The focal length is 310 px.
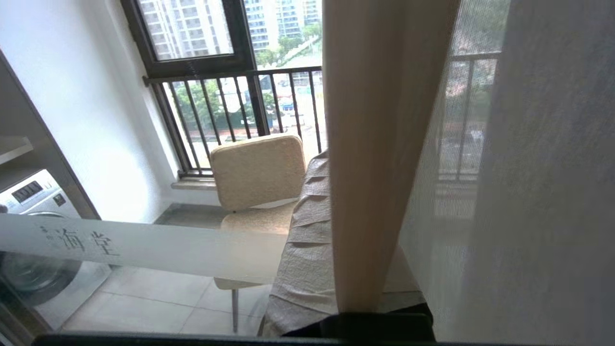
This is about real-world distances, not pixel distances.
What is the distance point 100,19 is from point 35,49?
0.448m

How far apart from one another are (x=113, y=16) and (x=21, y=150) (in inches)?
36.46

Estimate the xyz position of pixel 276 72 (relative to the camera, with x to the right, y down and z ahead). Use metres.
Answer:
(-0.200, -0.637, 1.875)

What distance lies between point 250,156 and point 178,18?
101.6 centimetres

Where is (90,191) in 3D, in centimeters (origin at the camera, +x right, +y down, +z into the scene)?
(-131.8, 7.5, 185.9)

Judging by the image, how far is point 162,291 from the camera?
72.72 inches

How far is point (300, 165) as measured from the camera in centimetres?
173.5

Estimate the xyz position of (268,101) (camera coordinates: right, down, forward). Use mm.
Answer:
(-262, -492, 1997)

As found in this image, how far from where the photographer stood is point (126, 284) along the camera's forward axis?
1.934m

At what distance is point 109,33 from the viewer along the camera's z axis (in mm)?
1898

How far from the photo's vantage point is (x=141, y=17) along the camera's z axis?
6.349 feet

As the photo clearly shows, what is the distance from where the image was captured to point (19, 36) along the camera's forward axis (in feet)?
4.939

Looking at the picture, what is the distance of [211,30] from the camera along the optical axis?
1.888 m

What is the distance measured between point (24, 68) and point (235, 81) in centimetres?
104.3

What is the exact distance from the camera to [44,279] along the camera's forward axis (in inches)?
63.08

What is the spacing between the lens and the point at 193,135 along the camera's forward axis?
228.4cm

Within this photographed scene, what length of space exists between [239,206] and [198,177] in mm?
790

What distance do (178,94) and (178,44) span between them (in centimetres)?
32.6
